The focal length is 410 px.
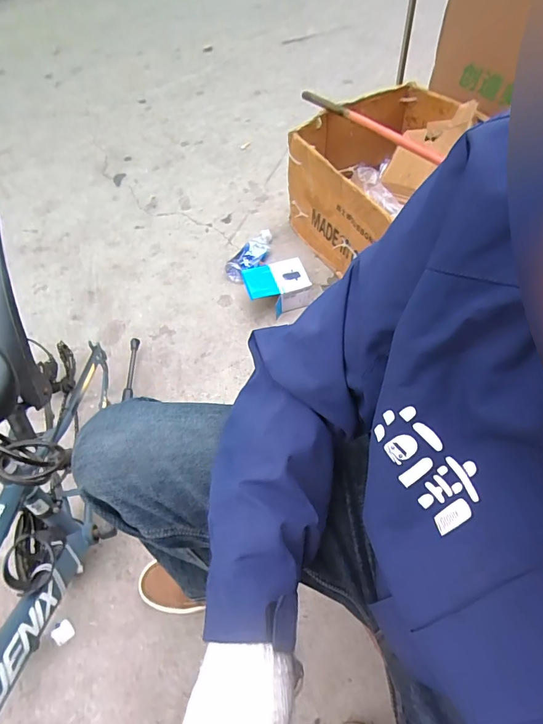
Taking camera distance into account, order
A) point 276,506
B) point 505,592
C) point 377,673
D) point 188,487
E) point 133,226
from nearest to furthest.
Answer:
point 505,592 < point 276,506 < point 188,487 < point 377,673 < point 133,226

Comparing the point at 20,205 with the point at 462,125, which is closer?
the point at 462,125

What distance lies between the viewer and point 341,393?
34.8 cm

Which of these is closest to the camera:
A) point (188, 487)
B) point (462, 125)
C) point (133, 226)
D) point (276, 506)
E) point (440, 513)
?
point (440, 513)

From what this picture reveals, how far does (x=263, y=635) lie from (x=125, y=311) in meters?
1.041

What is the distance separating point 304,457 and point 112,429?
0.642 ft

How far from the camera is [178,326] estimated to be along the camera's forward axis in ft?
3.774

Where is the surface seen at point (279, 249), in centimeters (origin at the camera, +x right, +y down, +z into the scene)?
(2.4, -34.5, 124.7)

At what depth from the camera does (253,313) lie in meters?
1.155

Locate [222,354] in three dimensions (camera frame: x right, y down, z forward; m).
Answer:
(-0.130, -0.020, 1.083)

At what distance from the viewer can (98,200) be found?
1462 mm

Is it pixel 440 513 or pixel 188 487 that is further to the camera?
pixel 188 487

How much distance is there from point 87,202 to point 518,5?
1.408 meters

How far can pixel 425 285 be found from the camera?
0.214m

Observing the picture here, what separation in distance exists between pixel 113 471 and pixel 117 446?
0.076ft

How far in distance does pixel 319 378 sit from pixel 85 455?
0.242 meters

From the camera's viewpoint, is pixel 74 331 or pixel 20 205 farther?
pixel 20 205

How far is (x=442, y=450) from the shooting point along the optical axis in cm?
23.2

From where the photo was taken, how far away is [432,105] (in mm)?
1079

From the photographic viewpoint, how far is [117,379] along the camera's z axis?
108.3 cm

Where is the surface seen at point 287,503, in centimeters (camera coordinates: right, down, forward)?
(1.3, 11.8, 33.8)

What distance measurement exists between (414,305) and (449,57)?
1235 millimetres

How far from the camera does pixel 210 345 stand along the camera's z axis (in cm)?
108.6
